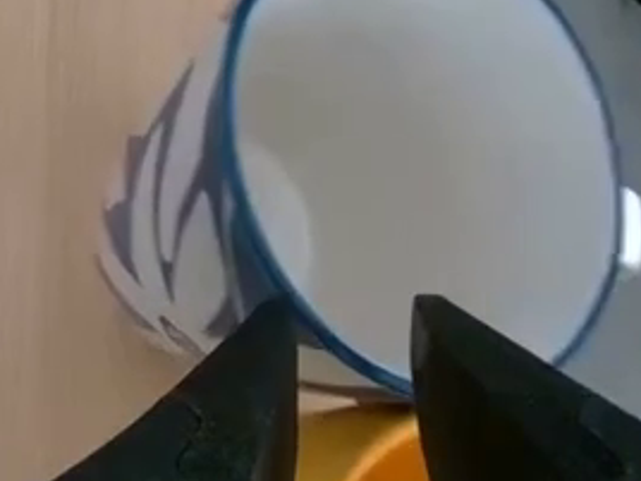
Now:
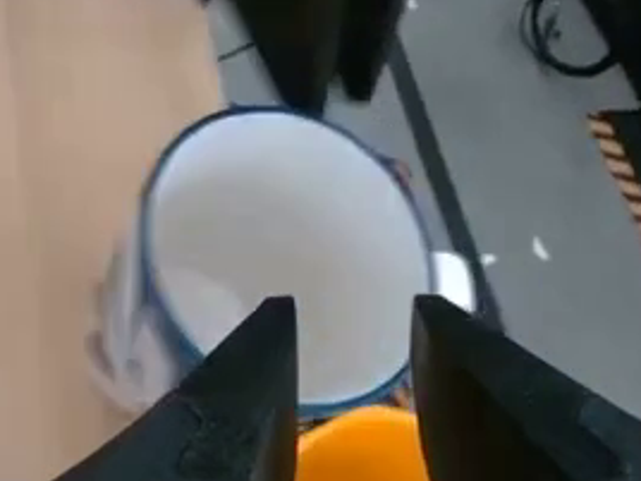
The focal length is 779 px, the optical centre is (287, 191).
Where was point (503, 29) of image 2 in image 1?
out of view
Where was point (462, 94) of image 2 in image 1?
hidden
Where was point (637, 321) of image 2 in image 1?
out of view
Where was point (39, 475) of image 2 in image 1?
[12, 379]
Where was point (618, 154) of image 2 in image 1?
out of view
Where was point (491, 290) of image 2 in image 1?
hidden
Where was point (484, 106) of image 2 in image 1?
hidden
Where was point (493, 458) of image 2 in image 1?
on the gripper
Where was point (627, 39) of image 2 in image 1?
out of view
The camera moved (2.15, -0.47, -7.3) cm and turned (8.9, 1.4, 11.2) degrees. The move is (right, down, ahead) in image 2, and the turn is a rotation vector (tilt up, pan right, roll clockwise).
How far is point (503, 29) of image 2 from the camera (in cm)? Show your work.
In image 1: out of view, so can't triangulate
Depth by eye ≈ 223.5 cm
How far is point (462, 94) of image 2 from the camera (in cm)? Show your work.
In image 1: hidden, so can't triangulate
Depth by eye ≈ 202.5 cm
